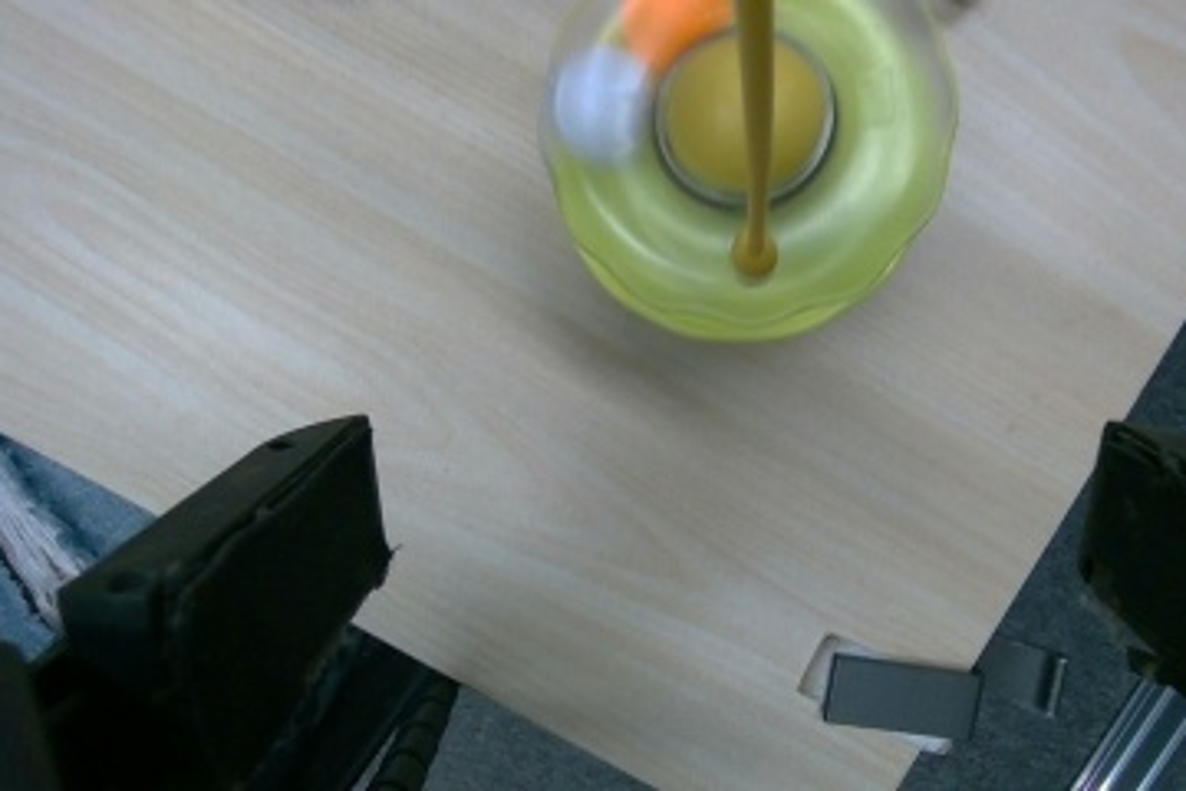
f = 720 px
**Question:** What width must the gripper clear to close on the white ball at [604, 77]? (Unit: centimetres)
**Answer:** Close to 2.0 centimetres.

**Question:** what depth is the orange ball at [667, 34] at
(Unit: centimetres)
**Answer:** It's roughly 14.3 centimetres from the lens.

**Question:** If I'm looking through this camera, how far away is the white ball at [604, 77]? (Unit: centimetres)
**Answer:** It's roughly 14.6 centimetres from the lens.

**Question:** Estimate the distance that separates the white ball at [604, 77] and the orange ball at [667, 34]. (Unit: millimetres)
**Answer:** About 15 millimetres apart.

